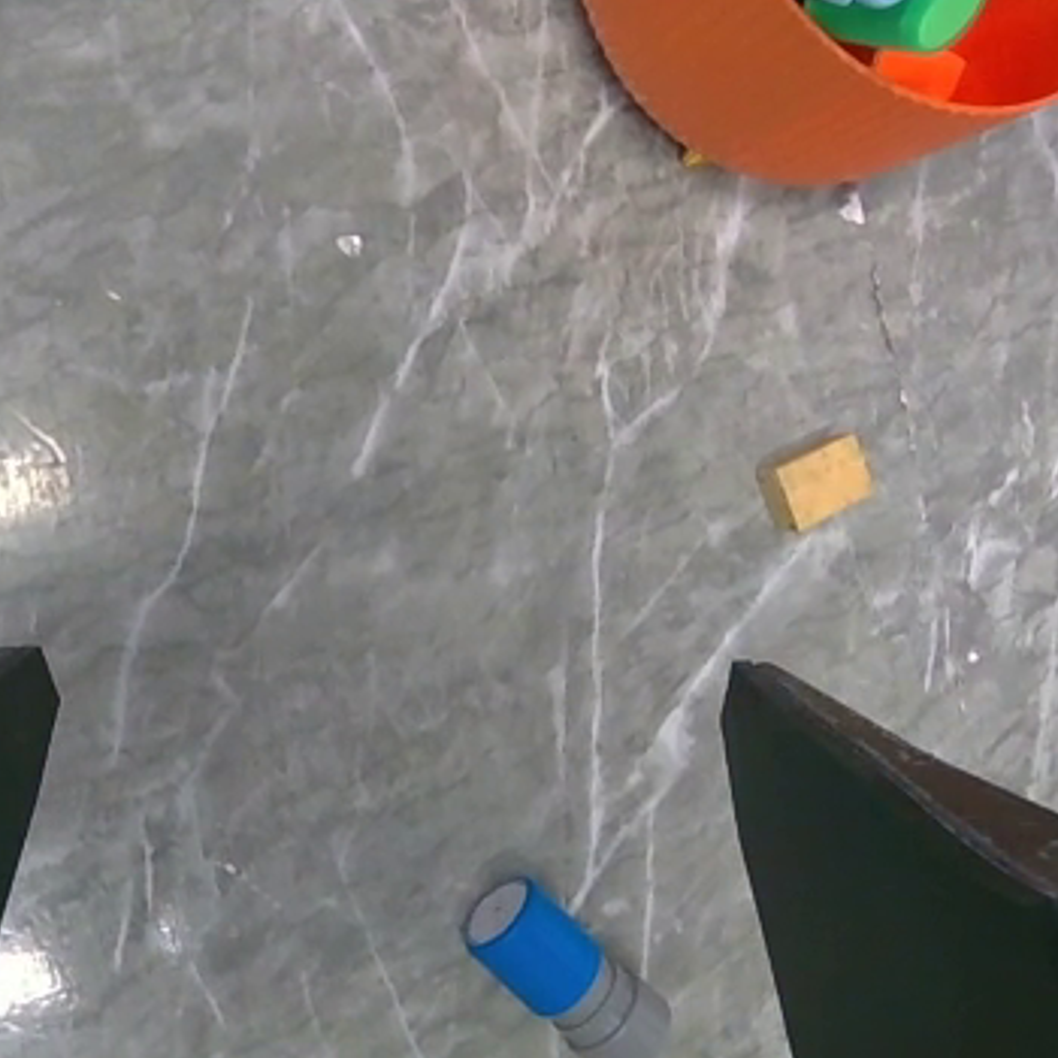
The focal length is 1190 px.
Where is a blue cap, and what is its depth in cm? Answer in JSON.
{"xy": [518, 935], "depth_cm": 32.7}
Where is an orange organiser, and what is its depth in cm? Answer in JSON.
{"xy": [708, 37], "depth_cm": 30.6}
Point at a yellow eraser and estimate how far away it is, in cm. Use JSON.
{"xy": [820, 482], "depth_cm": 37.7}
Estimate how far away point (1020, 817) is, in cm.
9.3
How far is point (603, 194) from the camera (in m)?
0.368
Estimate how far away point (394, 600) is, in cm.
34.4
